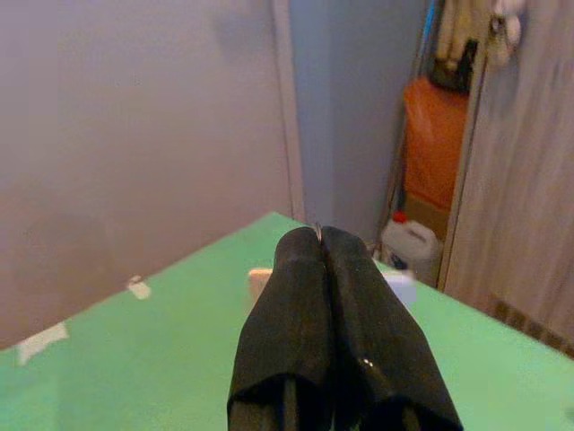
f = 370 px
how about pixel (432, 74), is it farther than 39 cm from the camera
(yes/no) Yes
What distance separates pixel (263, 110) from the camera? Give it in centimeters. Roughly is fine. About 81 cm.
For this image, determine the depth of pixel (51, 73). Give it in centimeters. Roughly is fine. Roughly 59 cm.
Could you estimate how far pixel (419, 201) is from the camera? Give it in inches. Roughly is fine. About 40 in from the camera.
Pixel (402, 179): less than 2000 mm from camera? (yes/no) Yes
